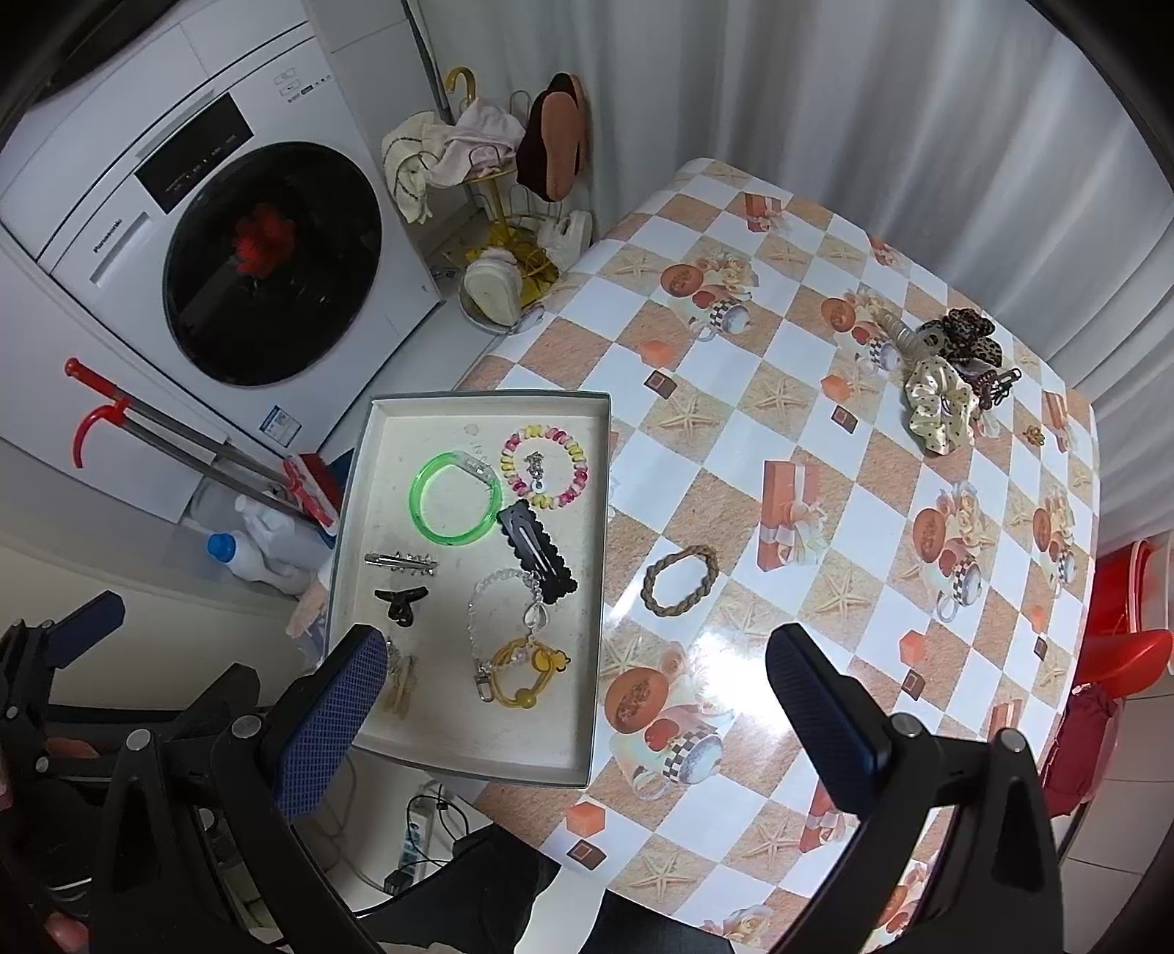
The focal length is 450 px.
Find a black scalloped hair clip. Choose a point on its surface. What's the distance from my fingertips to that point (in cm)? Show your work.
Where the fingertips would meet: at (578, 626), depth ≈ 12.9 cm
Black scalloped hair clip: at (532, 544), depth ≈ 33.6 cm
Ahead = object depth - fingertip depth = 33.6 - 12.9 = 20.7 cm
Right of the fingertips ≈ -3.3 cm
Down from the fingertips ≈ -0.4 cm
Total distance = √(ahead² + right² + down²) = √(20.7² + (-3.3)² + (-0.4)²) = 21.0 cm
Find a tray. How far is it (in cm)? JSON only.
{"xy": [446, 730], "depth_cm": 30.5}
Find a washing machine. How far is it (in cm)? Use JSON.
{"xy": [271, 266], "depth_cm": 60.2}
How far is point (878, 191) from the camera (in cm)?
48.6
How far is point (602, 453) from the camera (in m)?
0.358
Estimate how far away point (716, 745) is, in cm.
28.9
